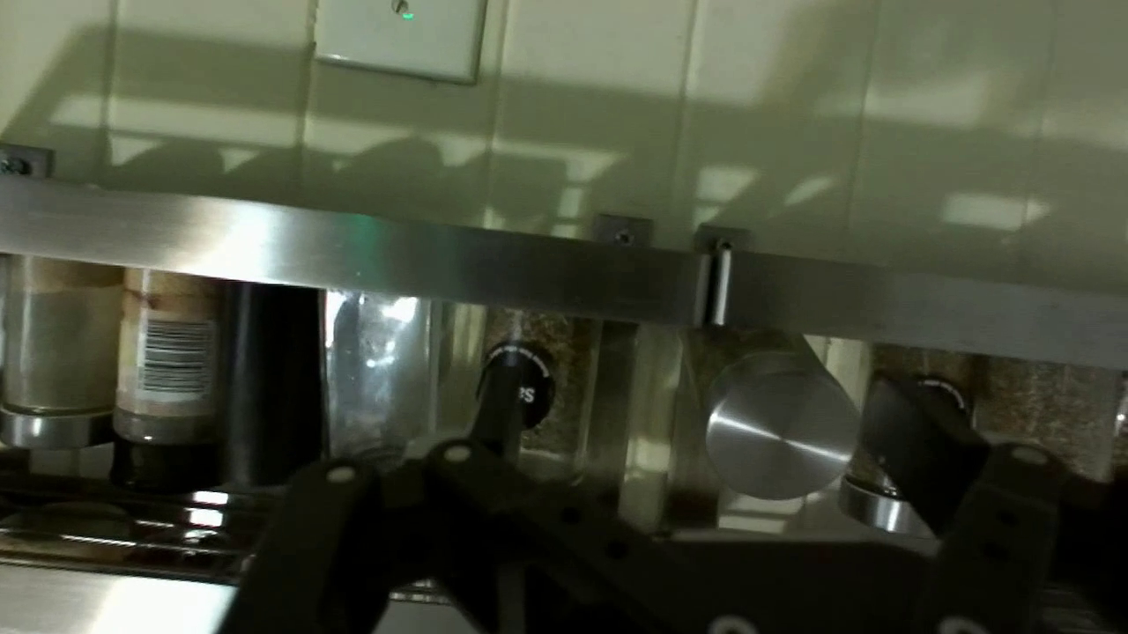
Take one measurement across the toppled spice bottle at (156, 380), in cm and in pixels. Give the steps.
Actual size ≈ 3.6 cm
Edge pixels: (118, 379), (215, 383)
Size in pixels = √((215 − 118)² + (383 − 379)²) = 97 px
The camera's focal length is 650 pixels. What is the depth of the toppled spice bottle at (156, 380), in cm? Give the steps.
Distance from the camera = focal length × actual size ÷ size in pixels = 650 × 3.6 ÷ 97 = 24.1 cm
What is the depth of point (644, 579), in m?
0.077
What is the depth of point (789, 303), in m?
0.207
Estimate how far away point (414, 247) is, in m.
0.203
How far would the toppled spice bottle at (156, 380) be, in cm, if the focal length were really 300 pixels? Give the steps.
Distance from the camera = focal length × actual size ÷ size in pixels = 300 × 3.6 ÷ 97 = 11.1 cm
